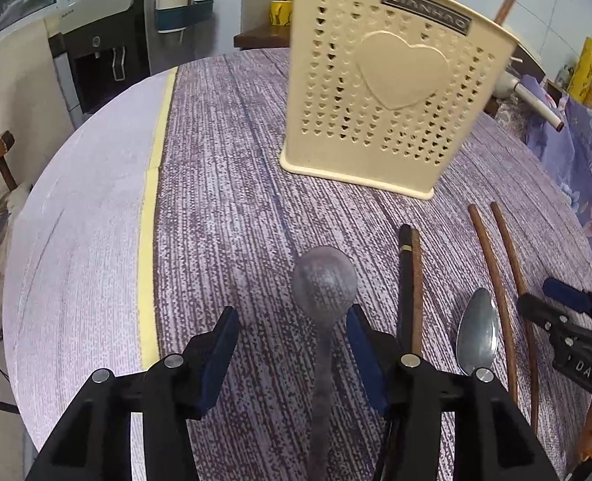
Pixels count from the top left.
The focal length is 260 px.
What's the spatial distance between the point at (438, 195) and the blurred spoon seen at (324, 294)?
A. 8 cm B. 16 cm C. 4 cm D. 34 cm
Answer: B.
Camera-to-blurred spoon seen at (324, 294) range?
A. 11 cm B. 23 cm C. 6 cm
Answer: A.
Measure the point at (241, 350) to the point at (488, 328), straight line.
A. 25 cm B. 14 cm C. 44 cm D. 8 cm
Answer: B.
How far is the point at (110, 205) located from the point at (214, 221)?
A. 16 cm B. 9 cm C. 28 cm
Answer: B.
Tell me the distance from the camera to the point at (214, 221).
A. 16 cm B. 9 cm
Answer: A.
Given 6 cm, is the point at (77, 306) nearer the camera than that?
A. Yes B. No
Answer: B.
